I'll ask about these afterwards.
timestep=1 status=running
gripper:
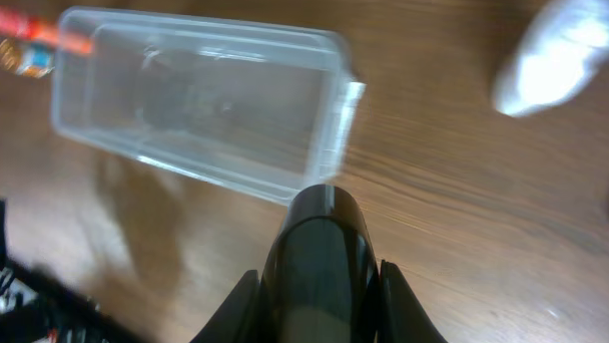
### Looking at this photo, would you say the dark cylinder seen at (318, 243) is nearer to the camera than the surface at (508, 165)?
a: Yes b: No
a

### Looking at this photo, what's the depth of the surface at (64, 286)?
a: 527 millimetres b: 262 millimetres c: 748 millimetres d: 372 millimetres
a

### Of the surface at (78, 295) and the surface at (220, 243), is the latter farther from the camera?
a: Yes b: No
b

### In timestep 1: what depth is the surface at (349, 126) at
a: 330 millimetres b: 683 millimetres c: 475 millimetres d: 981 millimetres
a

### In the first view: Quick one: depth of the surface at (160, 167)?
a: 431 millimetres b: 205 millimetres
a

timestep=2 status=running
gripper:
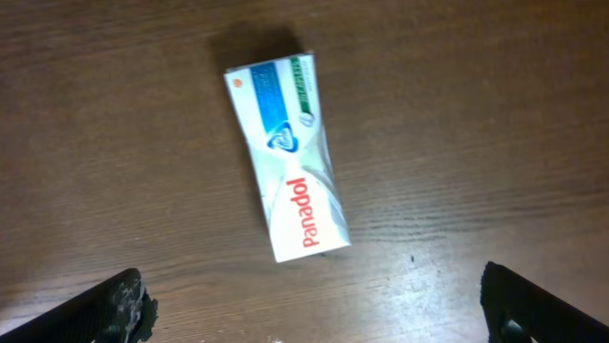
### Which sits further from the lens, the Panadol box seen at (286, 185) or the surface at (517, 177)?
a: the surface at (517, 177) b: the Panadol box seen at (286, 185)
a

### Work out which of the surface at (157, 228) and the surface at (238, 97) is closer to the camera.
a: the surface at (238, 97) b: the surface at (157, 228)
a

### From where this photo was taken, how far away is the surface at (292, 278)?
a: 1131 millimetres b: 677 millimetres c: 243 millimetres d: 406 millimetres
c

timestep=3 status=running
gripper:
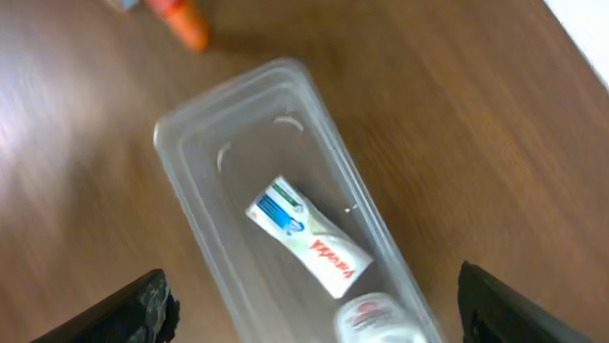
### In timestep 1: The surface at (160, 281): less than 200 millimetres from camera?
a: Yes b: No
b

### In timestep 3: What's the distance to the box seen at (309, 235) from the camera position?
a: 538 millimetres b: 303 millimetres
b

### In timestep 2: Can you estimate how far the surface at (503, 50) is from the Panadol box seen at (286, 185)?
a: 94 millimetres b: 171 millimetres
b

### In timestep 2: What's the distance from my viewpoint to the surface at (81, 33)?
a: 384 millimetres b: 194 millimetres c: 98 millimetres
b

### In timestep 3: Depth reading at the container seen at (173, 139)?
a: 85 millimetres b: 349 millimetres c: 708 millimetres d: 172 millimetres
b

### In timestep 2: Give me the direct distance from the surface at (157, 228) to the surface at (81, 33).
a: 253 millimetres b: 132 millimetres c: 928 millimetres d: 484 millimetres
b

